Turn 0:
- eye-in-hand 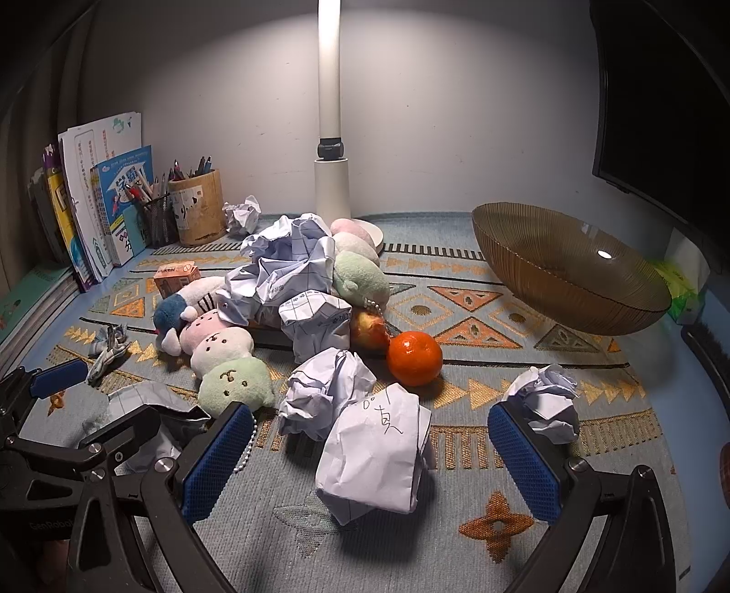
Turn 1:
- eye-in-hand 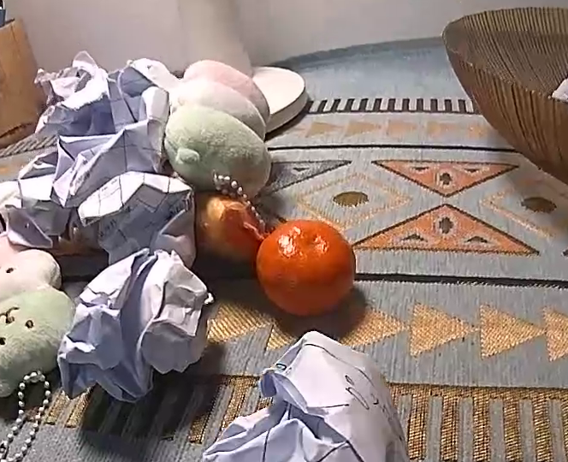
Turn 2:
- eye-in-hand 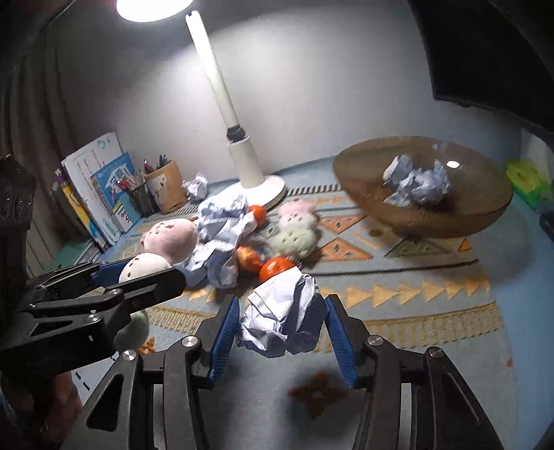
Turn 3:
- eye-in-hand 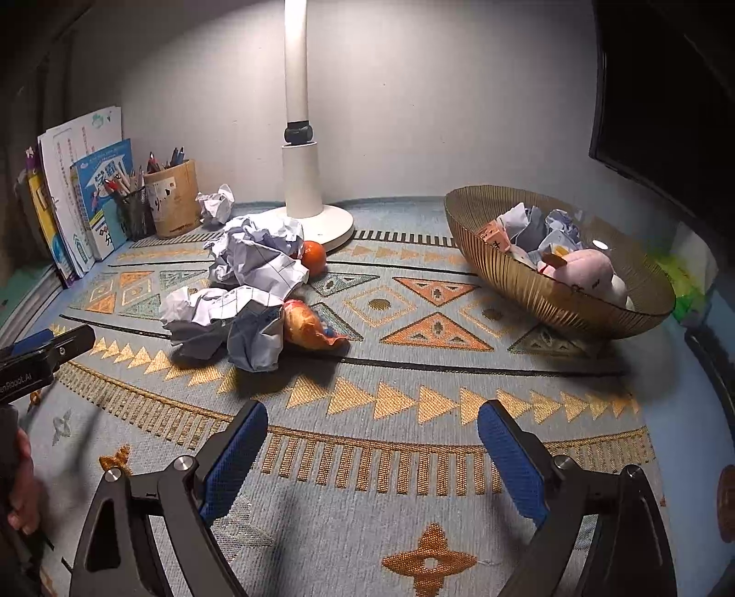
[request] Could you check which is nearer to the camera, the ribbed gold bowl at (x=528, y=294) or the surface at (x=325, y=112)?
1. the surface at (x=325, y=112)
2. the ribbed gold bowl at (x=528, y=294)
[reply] 2
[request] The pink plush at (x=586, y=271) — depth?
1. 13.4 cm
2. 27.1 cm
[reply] 1
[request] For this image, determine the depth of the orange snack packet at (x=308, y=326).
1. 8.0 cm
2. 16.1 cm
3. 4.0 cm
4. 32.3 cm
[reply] 2
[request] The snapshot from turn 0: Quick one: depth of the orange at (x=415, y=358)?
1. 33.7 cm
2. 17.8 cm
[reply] 2
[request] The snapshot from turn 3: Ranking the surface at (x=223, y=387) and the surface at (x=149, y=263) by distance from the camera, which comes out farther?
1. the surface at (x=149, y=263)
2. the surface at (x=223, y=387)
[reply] 1
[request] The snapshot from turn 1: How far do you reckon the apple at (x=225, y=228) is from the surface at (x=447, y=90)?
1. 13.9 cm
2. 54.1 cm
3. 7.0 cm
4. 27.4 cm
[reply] 4
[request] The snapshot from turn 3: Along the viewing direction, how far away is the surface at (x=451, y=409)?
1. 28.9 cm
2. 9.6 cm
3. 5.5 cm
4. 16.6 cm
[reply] 4
